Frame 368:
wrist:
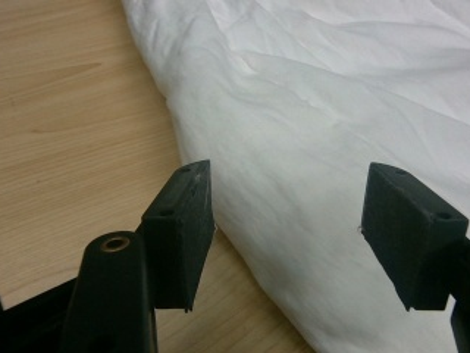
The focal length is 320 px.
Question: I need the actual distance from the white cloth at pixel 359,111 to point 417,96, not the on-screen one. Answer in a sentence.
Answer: The distance separating the white cloth at pixel 359,111 and point 417,96 is roughly 0.057 m.

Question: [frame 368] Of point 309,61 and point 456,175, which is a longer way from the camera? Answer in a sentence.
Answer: Of the pair point 309,61 and point 456,175, the one farther out is point 309,61.

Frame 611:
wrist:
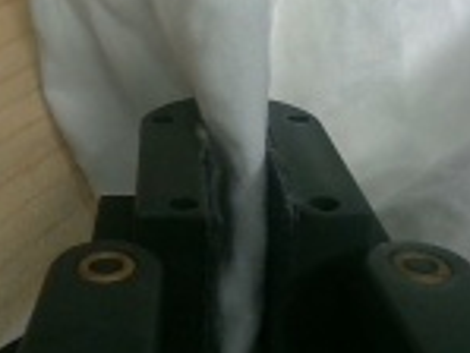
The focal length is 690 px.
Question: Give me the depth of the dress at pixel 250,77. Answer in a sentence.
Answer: Looking through the camera, the dress at pixel 250,77 is about 0.095 m away.

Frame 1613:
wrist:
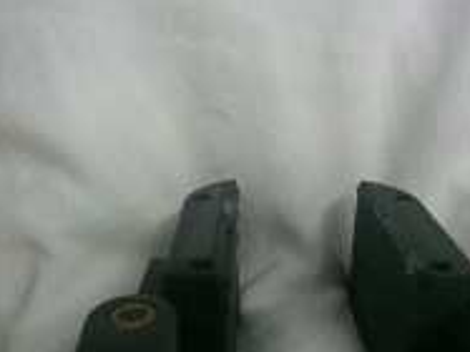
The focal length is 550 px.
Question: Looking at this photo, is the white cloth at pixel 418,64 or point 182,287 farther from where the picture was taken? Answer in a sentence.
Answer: Seen from the camera, of the white cloth at pixel 418,64 and point 182,287 the further one is the white cloth at pixel 418,64.

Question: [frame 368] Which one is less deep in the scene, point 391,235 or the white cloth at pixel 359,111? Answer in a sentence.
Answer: Looking at point 391,235 and the white cloth at pixel 359,111, what sits nearer the lens is point 391,235.

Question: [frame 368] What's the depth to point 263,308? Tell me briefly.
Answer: The depth of point 263,308 is 0.154 m.

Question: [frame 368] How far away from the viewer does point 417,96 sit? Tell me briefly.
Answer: The distance between the lens and point 417,96 is 0.233 m.

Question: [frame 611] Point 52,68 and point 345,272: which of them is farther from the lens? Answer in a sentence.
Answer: In terms of distance to the camera, between point 52,68 and point 345,272 the larger belongs to point 52,68.

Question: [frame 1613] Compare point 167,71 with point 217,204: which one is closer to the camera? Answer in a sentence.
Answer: The nearer to the camera, of point 167,71 and point 217,204, is point 217,204.

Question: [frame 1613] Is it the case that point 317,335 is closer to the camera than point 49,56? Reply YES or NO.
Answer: YES

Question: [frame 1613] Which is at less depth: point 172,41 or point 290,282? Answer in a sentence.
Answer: Comparing how far point 172,41 and point 290,282 are from the camera, the nearer is point 290,282.

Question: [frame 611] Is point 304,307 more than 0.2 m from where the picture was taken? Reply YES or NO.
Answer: NO

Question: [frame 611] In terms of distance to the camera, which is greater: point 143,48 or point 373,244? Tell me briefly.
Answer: For point 143,48 versus point 373,244, the deeper object is point 143,48.

